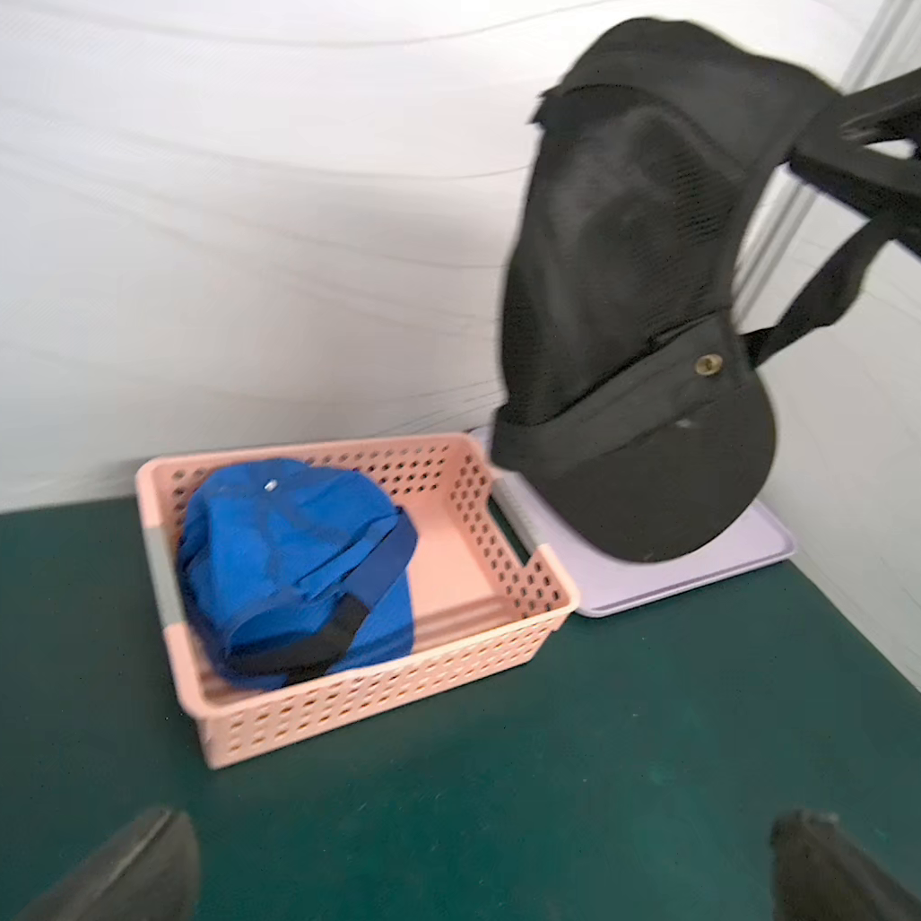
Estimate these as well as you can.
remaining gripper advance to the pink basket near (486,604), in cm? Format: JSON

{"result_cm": 38.2}

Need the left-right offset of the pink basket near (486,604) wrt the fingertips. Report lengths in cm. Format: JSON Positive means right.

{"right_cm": 0.6}

